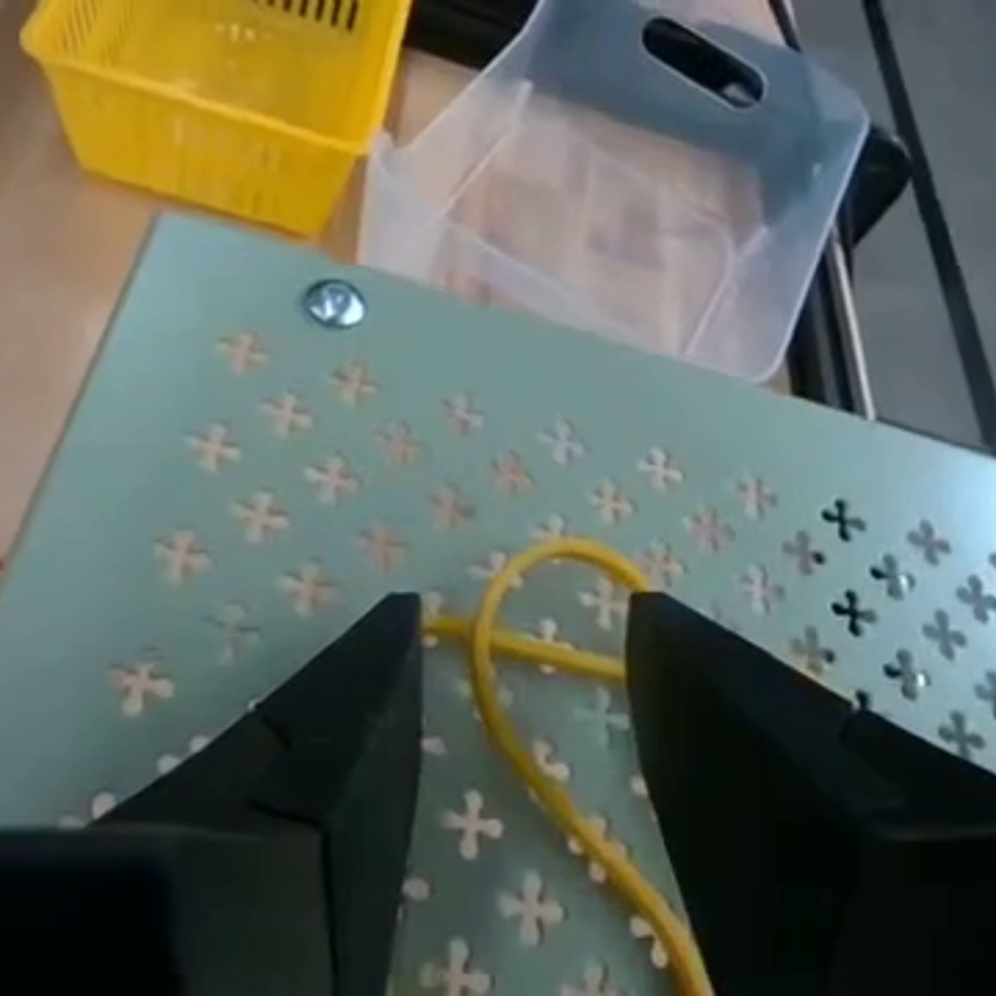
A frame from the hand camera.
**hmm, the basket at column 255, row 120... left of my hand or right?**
Left.

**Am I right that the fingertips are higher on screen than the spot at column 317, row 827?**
Yes.

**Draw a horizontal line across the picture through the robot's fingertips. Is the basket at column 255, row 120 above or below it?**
Above.

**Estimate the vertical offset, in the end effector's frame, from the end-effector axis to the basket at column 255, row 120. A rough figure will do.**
Up 66 millimetres.

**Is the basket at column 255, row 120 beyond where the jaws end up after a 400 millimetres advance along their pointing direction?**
No.

